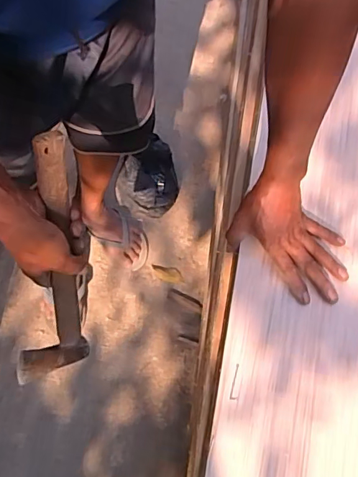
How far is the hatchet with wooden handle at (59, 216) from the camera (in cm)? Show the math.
Opposite edges: (57, 129), (40, 377)
Actual size ≈ 30.6 cm
Apparent size = √((57 - 40)² + (377 - 129)²) = 249 px
Focal length ≈ 450 px
Distance from the camera = focal length · actual size / apparent size = 450 · 30.6 / 249 = 55.3 cm
